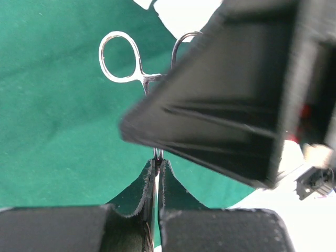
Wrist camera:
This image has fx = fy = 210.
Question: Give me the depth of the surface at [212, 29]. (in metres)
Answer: 0.063 metres

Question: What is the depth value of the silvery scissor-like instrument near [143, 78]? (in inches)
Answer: 5.0 inches

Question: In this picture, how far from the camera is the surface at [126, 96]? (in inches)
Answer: 8.2 inches

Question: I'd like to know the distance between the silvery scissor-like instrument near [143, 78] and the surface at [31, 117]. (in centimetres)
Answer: 12.0 centimetres

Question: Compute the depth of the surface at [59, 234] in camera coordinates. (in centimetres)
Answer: 3.0 centimetres

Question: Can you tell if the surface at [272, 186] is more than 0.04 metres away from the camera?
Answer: yes

